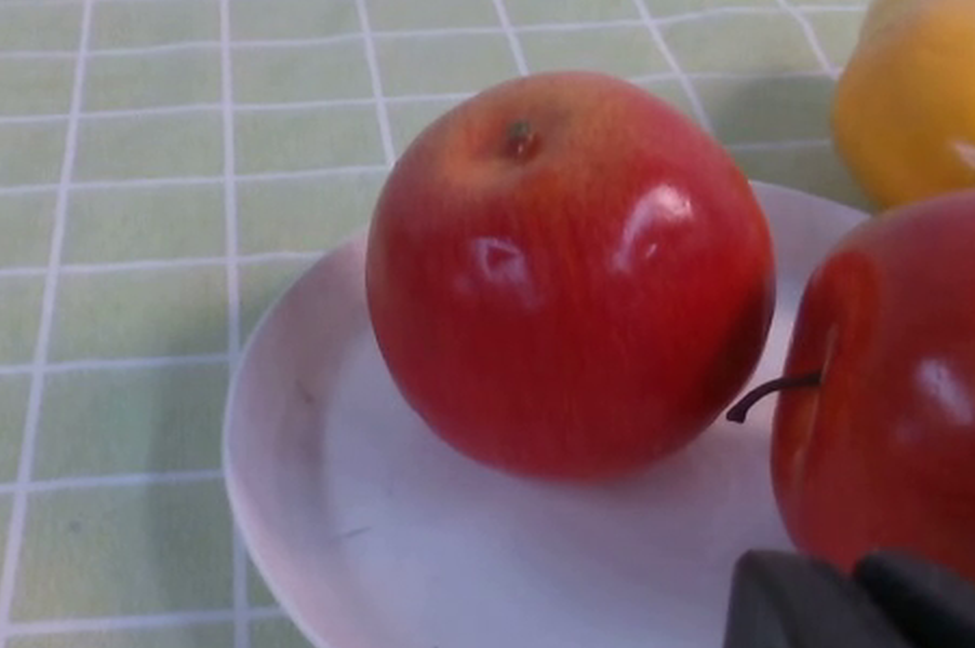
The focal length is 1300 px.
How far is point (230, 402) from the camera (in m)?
0.28
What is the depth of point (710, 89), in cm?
40.8
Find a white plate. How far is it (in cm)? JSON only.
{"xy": [532, 625], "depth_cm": 25.5}
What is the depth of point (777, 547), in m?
0.27
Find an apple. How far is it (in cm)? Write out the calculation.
Pixel: (569, 249)
Edge pixels: (366, 275), (772, 275)
Size in the image = 772 - 366 = 406 px
True size ≈ 7.6 cm
Depth = focal length × true size / size in the image = 1300 × 7.6 / 406 = 24.3 cm
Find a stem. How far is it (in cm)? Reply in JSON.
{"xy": [805, 379], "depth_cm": 22.9}
